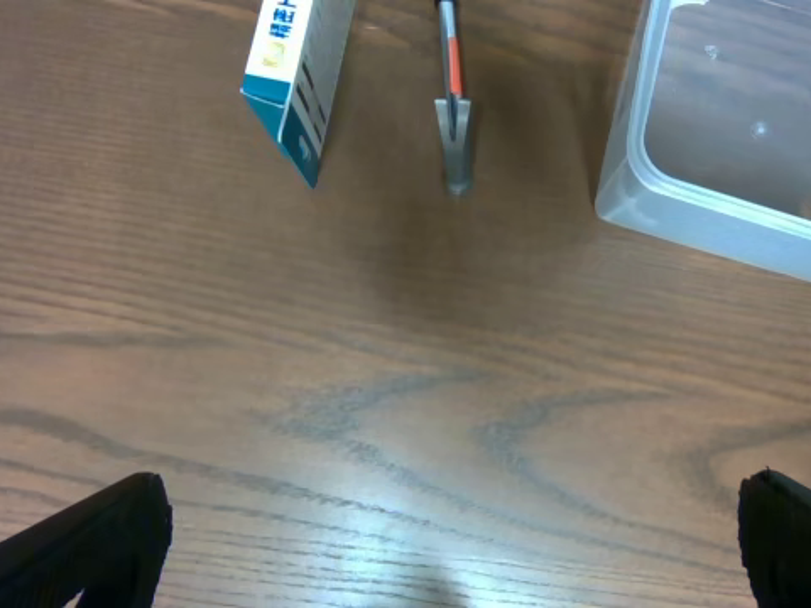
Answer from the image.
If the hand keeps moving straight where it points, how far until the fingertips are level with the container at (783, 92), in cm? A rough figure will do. Looks like 28 cm.
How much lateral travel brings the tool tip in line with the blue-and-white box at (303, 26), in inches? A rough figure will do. Estimate: 3 in left.
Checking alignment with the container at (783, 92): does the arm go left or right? Going by the photo, right.
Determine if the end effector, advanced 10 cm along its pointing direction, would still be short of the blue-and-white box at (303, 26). yes
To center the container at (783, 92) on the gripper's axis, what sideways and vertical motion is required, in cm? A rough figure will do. The gripper should go 19 cm right and 4 cm up.
